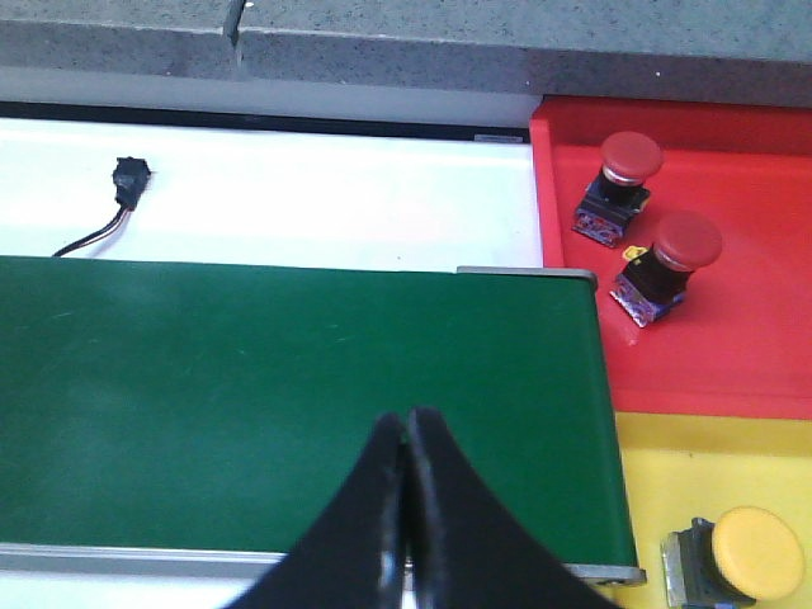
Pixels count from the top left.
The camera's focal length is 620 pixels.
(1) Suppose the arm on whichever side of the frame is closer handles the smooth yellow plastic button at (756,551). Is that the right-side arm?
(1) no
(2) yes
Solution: 2
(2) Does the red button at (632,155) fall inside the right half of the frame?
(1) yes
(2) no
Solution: 1
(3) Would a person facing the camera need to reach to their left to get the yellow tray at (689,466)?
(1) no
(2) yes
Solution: 2
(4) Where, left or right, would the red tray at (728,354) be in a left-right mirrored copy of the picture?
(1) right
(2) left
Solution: 2
